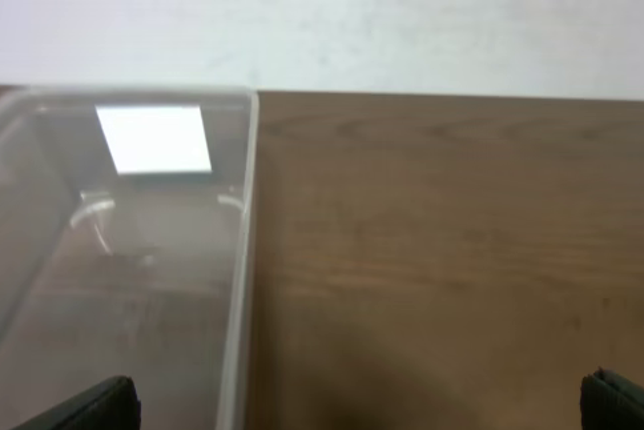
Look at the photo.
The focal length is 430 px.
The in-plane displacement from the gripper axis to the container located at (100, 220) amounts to 237 mm left and 75 mm down.
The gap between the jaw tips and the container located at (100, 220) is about 366 mm.
